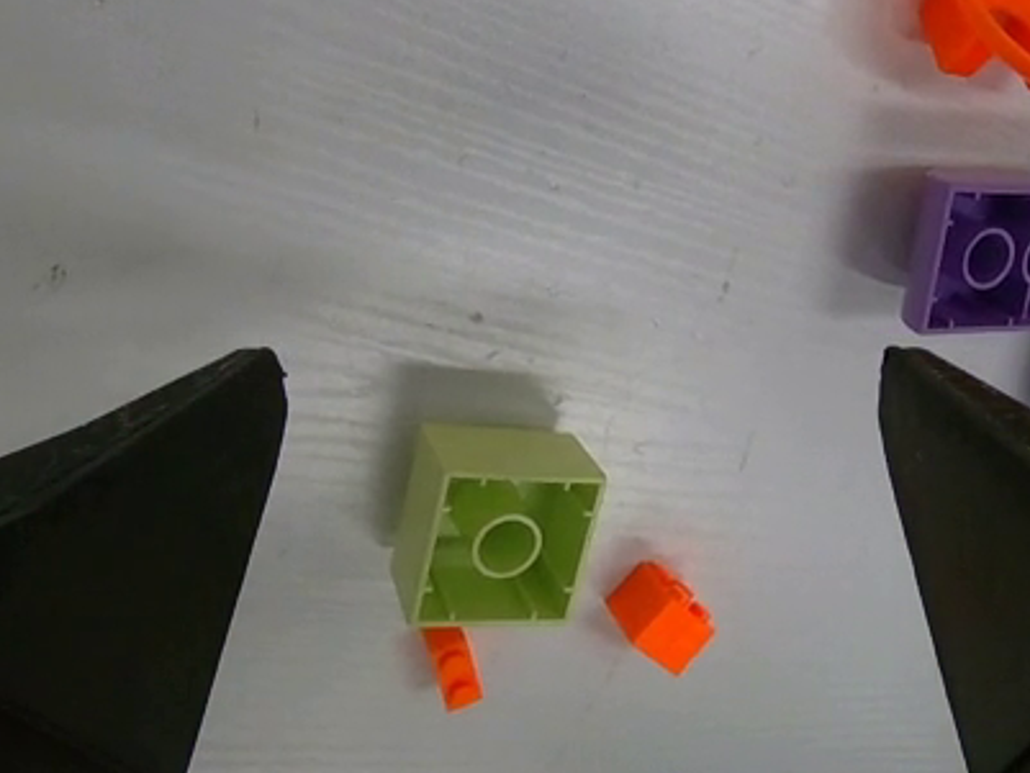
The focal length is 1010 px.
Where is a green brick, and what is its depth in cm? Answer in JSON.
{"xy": [499, 509], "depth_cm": 18.1}
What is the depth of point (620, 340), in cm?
20.4
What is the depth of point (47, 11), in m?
0.15
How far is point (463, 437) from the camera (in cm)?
18.7
